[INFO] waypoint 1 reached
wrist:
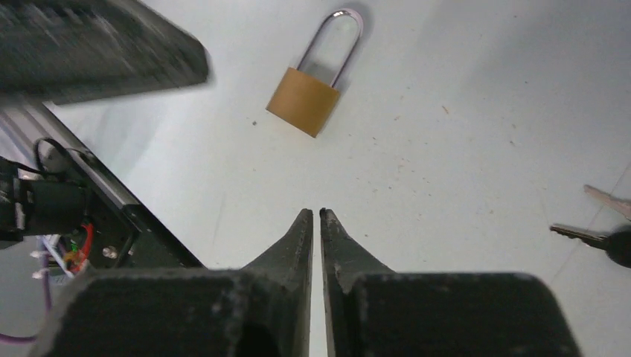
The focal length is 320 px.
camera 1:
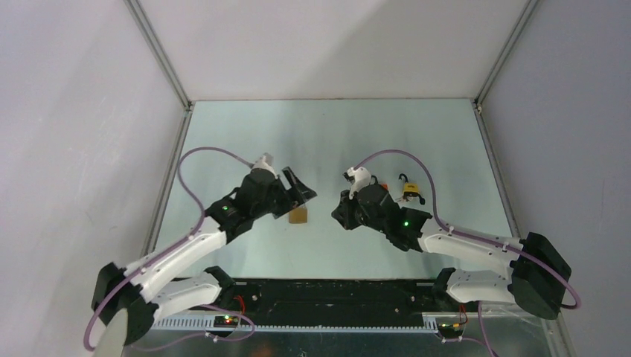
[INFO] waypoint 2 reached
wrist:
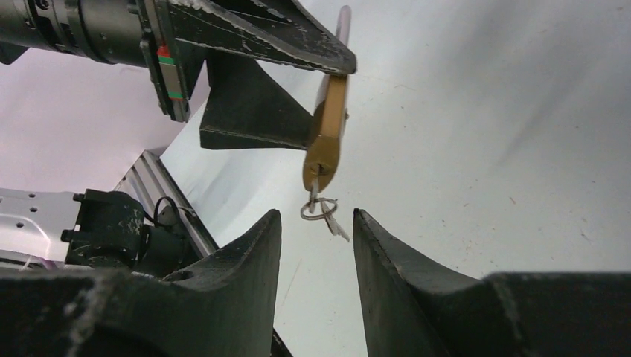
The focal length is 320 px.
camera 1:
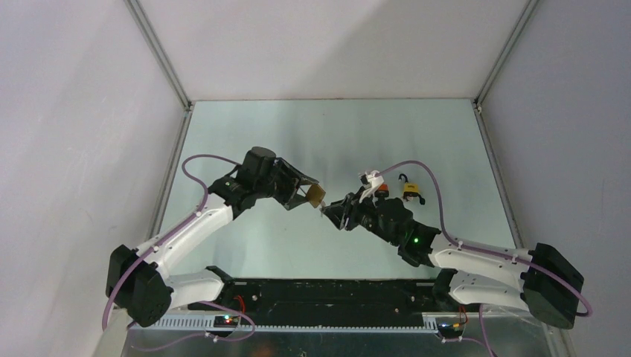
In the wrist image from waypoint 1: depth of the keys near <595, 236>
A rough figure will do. roughly 21 cm
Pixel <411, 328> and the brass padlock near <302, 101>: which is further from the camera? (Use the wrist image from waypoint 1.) the brass padlock near <302, 101>
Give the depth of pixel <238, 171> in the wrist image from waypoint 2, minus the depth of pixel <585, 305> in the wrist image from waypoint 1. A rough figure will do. 28 cm
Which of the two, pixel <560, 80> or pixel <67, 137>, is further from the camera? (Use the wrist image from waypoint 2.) pixel <67, 137>
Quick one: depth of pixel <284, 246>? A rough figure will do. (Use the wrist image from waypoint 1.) roughly 10 cm
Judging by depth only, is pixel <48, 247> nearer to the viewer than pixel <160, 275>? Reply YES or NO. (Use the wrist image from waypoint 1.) NO
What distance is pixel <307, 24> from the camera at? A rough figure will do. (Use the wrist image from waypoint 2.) roughly 15 cm
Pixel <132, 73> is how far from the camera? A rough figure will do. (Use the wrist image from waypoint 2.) roughly 60 cm
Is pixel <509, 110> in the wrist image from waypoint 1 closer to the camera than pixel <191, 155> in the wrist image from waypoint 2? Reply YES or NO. YES
